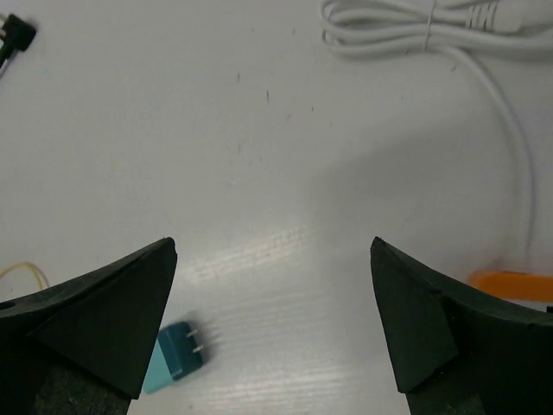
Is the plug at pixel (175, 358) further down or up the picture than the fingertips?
In the picture, the plug at pixel (175, 358) appears further down.

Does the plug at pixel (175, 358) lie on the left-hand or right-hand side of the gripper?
Left, no doubt.

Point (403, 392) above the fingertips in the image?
No.

